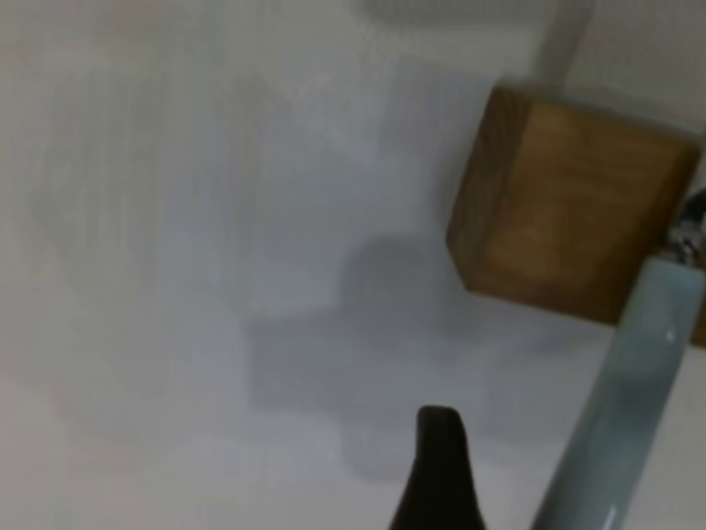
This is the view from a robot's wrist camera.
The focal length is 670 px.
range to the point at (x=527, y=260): 0.117 metres.
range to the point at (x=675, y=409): 0.158 metres.
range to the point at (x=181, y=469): 0.162 metres.
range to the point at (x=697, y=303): 0.106 metres.
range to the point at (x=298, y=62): 0.131 metres.
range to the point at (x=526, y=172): 0.112 metres.
